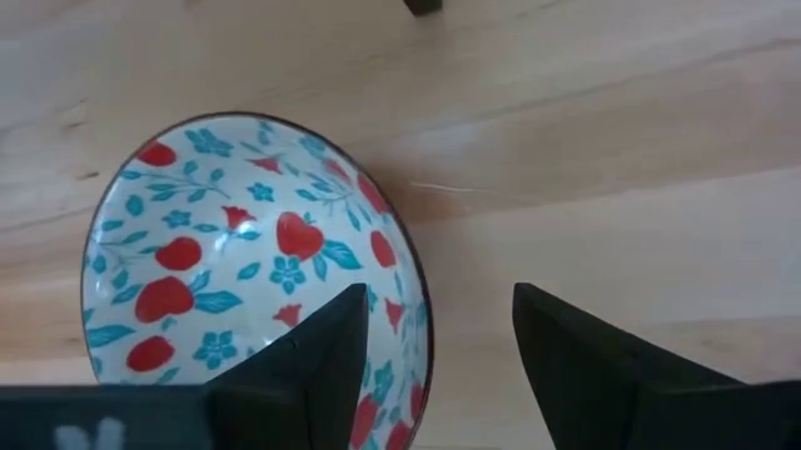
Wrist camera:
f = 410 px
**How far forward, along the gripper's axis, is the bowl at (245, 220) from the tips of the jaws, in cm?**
5.3 cm

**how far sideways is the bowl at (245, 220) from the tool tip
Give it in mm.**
72 mm left

